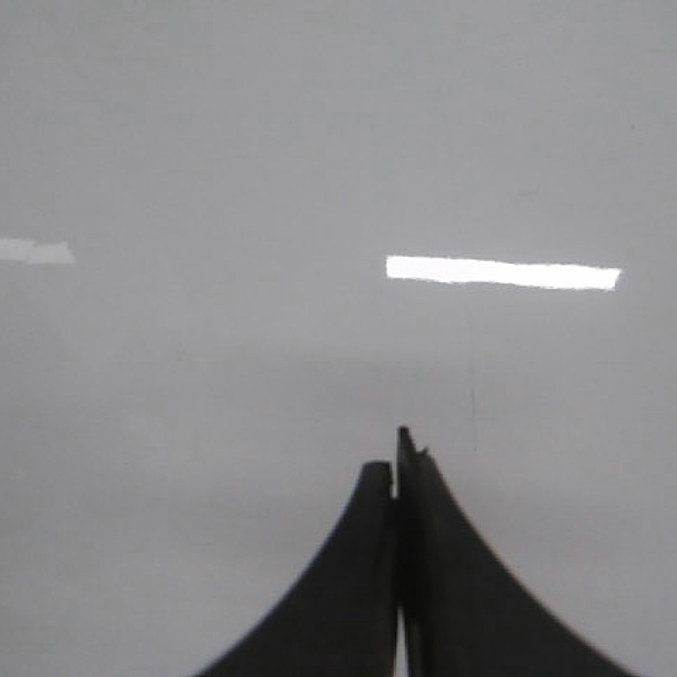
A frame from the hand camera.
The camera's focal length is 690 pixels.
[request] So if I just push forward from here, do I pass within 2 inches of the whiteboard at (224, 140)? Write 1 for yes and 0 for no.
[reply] 0
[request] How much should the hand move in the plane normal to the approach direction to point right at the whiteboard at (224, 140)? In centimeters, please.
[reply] left 8.0 / up 3.7
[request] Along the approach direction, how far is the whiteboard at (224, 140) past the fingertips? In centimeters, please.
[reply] 22.9
